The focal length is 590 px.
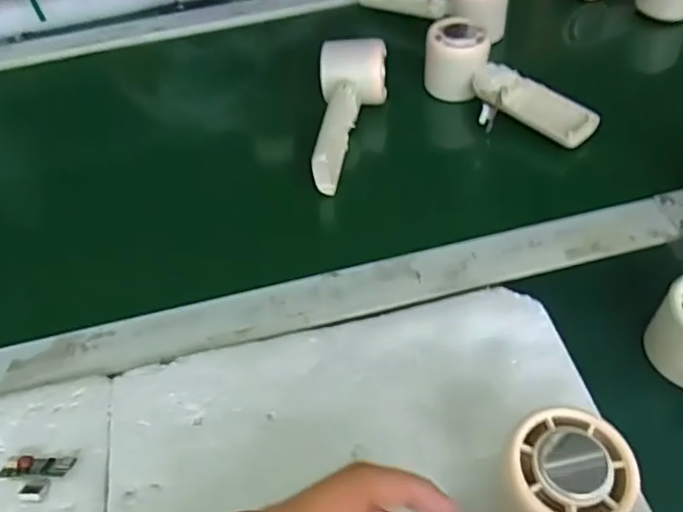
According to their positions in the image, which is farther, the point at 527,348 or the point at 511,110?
the point at 511,110

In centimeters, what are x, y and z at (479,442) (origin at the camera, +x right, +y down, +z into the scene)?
(7.5, 10.1, 32.0)

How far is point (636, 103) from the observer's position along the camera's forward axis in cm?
66.8

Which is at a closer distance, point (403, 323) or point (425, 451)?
point (425, 451)

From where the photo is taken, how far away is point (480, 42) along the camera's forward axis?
0.510m

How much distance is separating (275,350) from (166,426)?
0.250ft

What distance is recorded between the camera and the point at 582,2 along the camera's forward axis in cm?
65.1

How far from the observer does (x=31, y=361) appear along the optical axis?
1.275ft

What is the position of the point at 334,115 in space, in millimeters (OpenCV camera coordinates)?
(-6, -117, 489)

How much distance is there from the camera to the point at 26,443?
1.097ft

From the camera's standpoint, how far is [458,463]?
1.025ft

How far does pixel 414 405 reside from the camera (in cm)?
33.9

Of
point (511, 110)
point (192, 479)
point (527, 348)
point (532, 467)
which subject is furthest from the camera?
point (511, 110)

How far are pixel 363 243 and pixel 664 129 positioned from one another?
0.385 metres

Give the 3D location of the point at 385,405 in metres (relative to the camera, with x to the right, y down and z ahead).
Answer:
(0.025, 0.086, 0.339)

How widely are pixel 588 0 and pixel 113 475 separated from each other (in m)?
0.648

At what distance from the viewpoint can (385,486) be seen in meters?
0.229

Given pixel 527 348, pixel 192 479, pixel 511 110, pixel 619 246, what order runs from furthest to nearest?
pixel 511 110 > pixel 619 246 > pixel 527 348 > pixel 192 479

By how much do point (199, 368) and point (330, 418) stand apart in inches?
3.47

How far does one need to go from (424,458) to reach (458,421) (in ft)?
0.099

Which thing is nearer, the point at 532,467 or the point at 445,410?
the point at 532,467

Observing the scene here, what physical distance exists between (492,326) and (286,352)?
0.128 meters

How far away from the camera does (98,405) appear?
0.351 meters
